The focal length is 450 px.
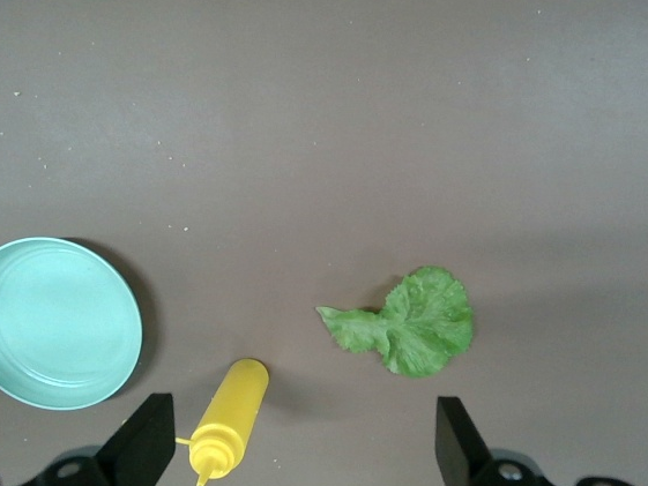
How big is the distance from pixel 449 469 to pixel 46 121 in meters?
0.52

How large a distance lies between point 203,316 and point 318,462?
223 mm

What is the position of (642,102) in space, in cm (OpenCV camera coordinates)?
(33.0, -14.6, 44.7)

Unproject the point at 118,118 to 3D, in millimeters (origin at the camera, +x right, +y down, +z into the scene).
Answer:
(-217, -132, 478)

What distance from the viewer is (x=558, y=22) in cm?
43.9

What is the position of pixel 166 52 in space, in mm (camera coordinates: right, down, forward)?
(-162, -197, 464)

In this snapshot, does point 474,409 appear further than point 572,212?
Yes

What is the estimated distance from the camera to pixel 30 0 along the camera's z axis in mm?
463

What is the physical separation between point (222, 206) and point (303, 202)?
88 millimetres

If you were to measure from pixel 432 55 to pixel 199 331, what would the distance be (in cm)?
39.2

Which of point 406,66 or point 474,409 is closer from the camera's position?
point 406,66

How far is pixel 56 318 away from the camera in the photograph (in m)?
0.52

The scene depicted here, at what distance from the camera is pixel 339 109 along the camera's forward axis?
1.525 ft

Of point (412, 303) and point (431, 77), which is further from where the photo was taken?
point (412, 303)

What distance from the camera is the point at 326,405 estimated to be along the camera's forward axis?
20.58 inches

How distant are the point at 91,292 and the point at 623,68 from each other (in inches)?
24.26

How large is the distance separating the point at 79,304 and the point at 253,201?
23.2 cm

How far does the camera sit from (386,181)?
0.47 meters

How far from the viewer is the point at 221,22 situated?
0.46 meters

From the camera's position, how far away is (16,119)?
0.48 meters

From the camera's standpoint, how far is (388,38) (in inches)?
17.74
